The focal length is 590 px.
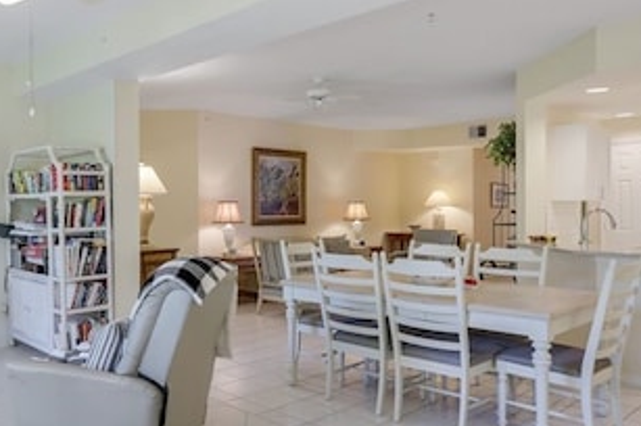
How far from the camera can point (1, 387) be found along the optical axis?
12.1ft

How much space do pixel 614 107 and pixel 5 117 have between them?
18.4 ft

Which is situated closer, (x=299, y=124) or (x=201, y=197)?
(x=201, y=197)

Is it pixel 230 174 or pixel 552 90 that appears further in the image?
pixel 230 174

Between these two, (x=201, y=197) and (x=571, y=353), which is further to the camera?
(x=201, y=197)

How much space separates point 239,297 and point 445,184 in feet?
14.3

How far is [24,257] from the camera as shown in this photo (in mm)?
4569

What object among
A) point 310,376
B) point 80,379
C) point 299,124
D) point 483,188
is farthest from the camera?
point 483,188

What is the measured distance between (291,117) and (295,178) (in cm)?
87

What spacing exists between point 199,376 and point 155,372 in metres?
0.27

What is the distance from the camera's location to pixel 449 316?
3.27 metres

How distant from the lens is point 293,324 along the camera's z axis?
4143mm

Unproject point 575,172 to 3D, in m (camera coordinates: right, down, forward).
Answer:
(2.33, -0.39, 6.07)

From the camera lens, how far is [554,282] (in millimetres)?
4807

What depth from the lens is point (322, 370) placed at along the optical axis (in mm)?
4503

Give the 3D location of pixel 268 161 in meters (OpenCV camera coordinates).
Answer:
(-0.75, -0.69, 7.91)

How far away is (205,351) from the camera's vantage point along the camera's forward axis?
2.58 meters

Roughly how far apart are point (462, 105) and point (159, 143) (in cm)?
359

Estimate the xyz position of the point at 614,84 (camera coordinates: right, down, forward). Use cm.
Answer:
(213, -96, 483)

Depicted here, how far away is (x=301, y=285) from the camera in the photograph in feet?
13.3

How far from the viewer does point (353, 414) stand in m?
3.58

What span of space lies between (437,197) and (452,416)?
668cm

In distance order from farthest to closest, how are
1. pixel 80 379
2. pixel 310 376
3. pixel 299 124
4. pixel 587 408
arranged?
pixel 299 124, pixel 310 376, pixel 587 408, pixel 80 379
